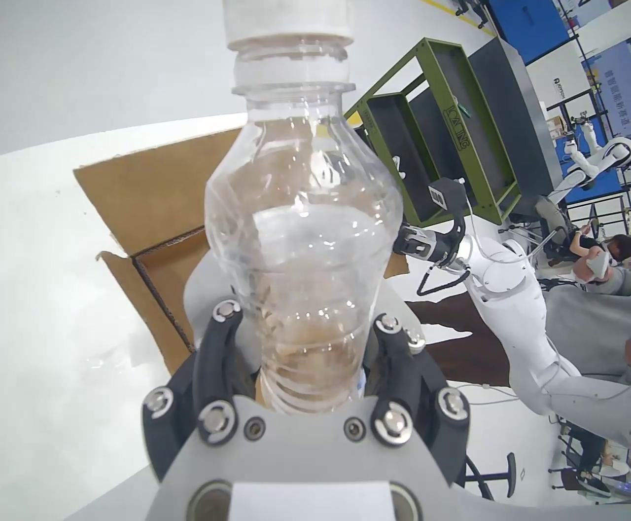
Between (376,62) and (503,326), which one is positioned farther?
(376,62)

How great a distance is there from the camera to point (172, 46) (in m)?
1.087

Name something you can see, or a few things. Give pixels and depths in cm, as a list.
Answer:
- bottle (301,236): 6.5 cm

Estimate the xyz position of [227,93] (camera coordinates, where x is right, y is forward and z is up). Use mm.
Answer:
(-418, 1203, 888)

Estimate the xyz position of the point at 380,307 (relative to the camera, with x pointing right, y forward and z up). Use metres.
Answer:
(0.032, 0.102, -0.020)

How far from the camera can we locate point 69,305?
37.3cm

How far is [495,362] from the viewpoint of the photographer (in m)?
0.760

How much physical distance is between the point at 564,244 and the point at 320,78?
10.538 ft

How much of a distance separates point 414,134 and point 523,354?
1.205 m

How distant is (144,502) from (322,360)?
22.84 inches

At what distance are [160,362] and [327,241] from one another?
0.497m

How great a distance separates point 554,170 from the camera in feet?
3.272

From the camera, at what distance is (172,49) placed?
42.80 inches

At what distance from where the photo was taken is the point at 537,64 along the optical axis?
3.069 metres

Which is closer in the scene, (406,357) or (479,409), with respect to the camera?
(406,357)

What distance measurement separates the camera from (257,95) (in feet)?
0.213

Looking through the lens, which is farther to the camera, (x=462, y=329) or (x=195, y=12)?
(x=195, y=12)

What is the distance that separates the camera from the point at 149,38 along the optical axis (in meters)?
1.036
